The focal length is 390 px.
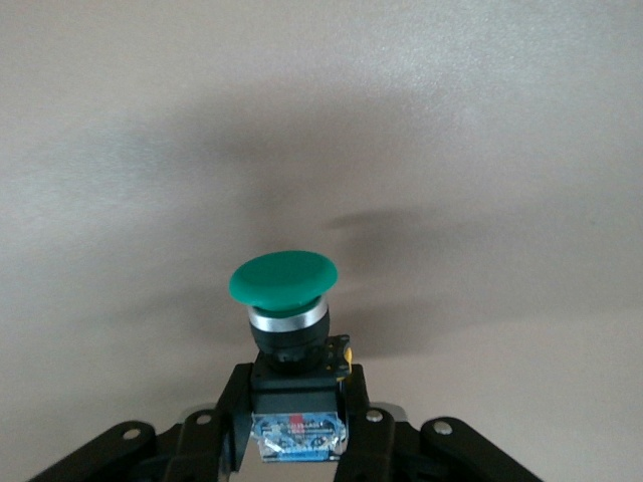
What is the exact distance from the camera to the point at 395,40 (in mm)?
151

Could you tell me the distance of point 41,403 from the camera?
241mm

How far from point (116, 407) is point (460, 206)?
0.230 metres

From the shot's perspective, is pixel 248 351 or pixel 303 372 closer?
pixel 303 372

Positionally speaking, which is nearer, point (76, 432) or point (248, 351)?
point (248, 351)

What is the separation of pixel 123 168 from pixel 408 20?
140 millimetres

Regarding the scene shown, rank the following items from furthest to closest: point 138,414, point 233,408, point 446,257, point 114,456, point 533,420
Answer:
point 138,414
point 533,420
point 446,257
point 233,408
point 114,456

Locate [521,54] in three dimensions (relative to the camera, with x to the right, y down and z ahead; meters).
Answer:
(0.076, -0.072, 0.148)

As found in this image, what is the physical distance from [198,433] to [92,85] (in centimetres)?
15.2

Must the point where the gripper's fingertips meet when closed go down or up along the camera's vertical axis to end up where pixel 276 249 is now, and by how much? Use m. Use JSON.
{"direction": "up", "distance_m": 0.056}

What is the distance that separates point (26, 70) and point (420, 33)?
0.169 meters

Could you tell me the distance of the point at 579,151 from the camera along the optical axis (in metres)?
0.159

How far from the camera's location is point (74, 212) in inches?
7.54

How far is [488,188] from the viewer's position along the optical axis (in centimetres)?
16.8

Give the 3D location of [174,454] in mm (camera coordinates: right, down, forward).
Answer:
(-38, 54, 99)

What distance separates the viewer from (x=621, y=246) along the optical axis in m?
0.171

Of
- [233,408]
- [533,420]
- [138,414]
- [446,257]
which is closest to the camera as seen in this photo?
[233,408]

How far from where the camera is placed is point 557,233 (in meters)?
0.172

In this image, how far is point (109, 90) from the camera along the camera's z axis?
0.169 m

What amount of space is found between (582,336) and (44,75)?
0.908ft

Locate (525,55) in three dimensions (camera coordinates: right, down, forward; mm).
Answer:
(78, -72, 148)

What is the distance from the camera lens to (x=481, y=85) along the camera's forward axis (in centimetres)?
15.4

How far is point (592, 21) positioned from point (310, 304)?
147 mm

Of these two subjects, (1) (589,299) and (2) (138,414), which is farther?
(2) (138,414)

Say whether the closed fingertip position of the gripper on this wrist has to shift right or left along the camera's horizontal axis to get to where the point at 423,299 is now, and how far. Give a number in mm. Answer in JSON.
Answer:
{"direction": "right", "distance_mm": 59}

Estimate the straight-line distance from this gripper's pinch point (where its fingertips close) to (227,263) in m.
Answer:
0.068

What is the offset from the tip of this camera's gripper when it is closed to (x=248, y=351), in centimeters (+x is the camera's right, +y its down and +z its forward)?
(-3.0, 0.0, 4.7)
